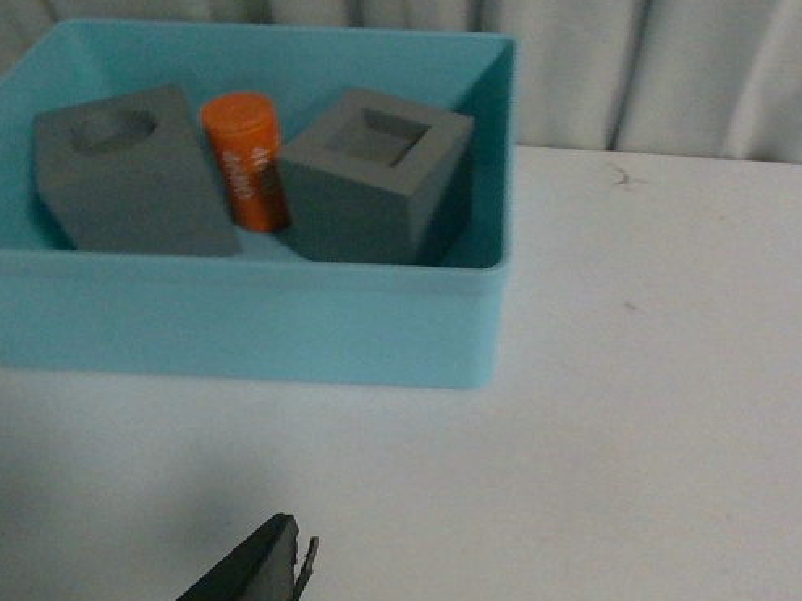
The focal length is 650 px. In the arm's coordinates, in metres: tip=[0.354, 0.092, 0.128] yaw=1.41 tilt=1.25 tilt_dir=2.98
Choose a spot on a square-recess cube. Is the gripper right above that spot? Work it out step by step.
Square-recess cube: pixel (377, 173)
Where the gripper would land: below the picture
Gap right in the picture ≈ -0.068 m
Gap up in the picture ≈ 0.275 m
Picture right, in the arm's axes = (cos(yaw), sin(yaw)) = (cos(1.41), sin(1.41)) = (0.160, 0.987)
Picture up, in the arm's axes = (-sin(yaw), cos(yaw)) = (-0.987, 0.160)
Move = gap right × picture right + gap up × picture up = -0.068 × (0.160, 0.987) + 0.275 × (-0.987, 0.160) = (-0.282, -0.023) m
Target = tip + move = (0.354, 0.092) + (-0.282, -0.023) = (0.072, 0.069) m
Distance to move = √((-0.282)² + (-0.023)²) = 0.283 m
Lined up (within 0.02 m)? 0.283 ≥ 0.02, so no
